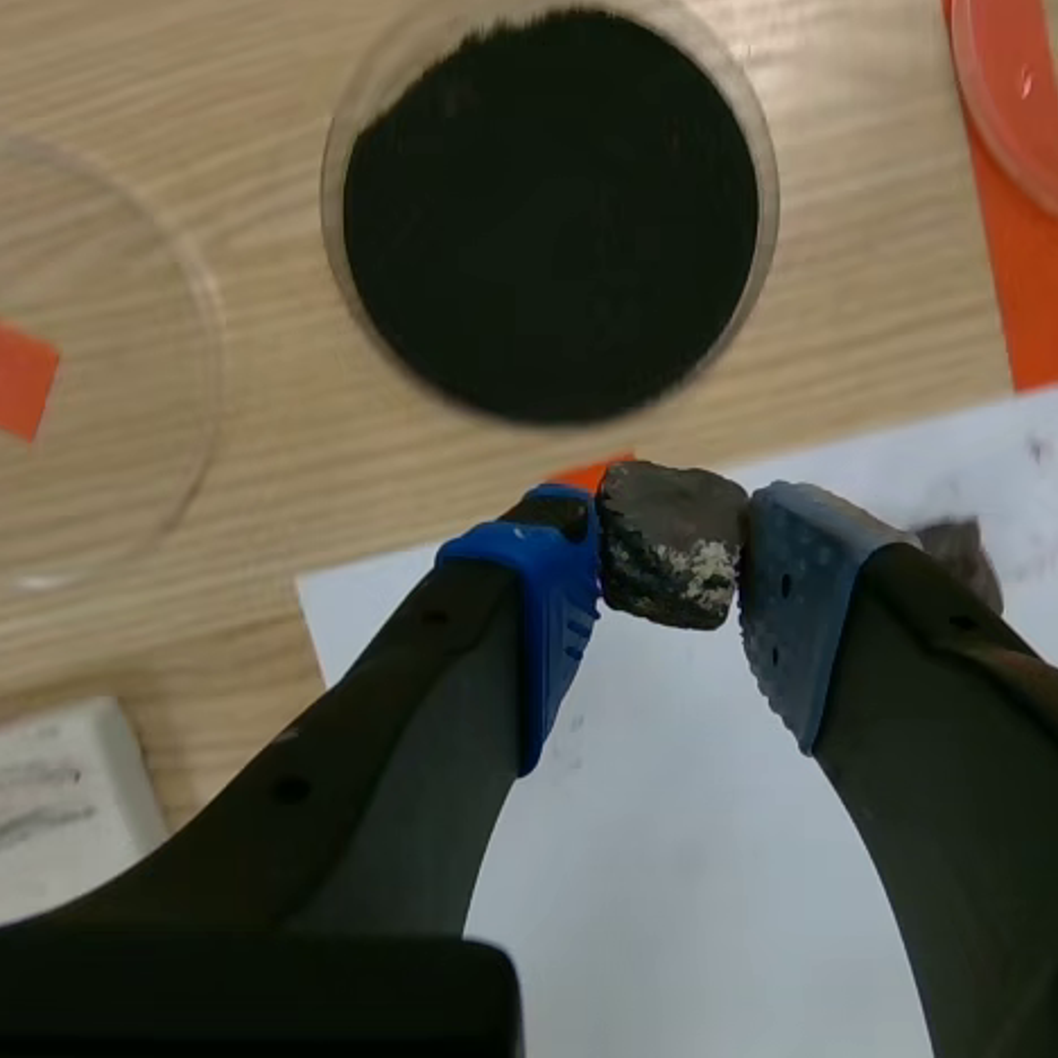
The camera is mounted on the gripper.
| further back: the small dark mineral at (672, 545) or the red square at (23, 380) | the red square |
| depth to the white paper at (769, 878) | 20.1 centimeters |
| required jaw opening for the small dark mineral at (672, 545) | 2.1 centimeters |
